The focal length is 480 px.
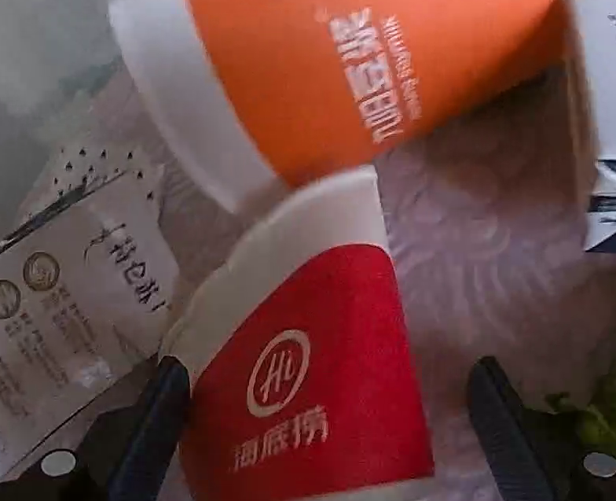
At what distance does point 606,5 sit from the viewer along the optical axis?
0.281 feet

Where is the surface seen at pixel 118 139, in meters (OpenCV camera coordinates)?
(-0.104, -0.060, 0.247)

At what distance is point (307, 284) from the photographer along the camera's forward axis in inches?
3.92

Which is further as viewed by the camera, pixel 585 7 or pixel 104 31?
pixel 104 31

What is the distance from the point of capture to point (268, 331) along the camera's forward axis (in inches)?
3.95

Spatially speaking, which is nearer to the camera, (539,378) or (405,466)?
(405,466)

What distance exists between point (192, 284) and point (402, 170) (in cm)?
8.4

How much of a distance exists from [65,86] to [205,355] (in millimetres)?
1054

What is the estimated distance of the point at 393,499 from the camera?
0.080 meters

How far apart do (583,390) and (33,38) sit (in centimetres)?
108.0

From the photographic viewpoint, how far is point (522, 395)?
11.0 centimetres

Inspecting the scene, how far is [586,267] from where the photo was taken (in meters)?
0.119

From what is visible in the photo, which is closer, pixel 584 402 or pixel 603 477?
pixel 603 477

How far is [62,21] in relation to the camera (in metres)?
0.834

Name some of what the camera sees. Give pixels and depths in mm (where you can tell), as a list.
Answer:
- red paper cup (311, 407): 88 mm
- orange paper cup (358, 53)

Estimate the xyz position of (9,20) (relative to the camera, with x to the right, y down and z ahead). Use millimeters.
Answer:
(-615, -464, 773)

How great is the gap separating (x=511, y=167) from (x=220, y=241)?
105mm

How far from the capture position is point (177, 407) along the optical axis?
0.105 m
